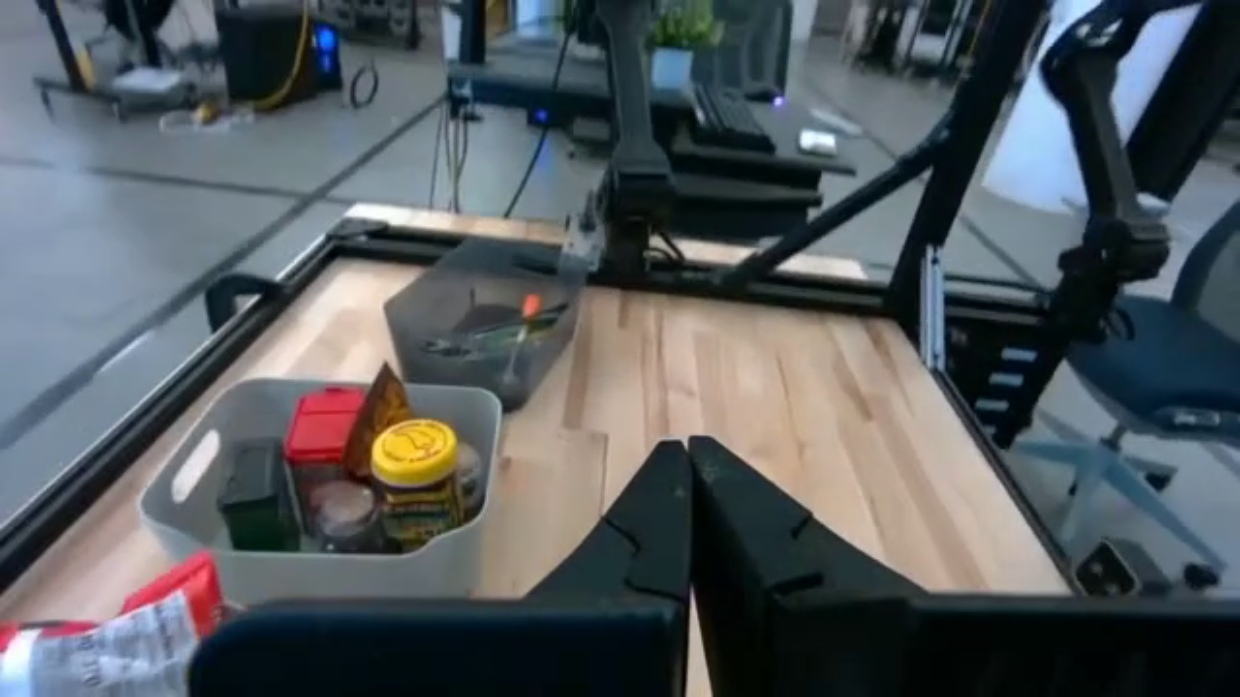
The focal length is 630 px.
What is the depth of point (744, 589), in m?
0.07
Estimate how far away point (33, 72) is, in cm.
419.7
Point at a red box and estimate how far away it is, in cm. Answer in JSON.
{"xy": [330, 407], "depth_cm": 42.7}
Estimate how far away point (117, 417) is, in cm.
172.1
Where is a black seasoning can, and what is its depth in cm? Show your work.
Position in the image: (345, 519)
Edge pixels: (352, 483), (352, 552)
Size in pixels = 552 - 483 = 69 px
Physical size ≈ 4.2 cm
Distance from the camera = focal length · physical size / size in pixels = 630 · 4.2 / 69 = 38.3 cm
